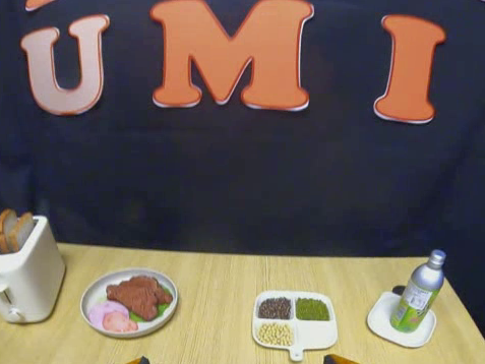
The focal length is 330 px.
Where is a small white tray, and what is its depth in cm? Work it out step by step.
Location: (312, 330)
Opposite edges: (252, 326), (336, 326)
Apparent size = 336 − 252 = 84 px
True size ≈ 15.2 cm
Depth = focal length × true size / apparent size = 330 × 15.2 / 84 = 59.7 cm
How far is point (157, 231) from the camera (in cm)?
92.3
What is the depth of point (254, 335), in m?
0.554
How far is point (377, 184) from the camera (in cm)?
76.3
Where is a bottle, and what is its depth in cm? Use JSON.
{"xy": [425, 285], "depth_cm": 46.7}
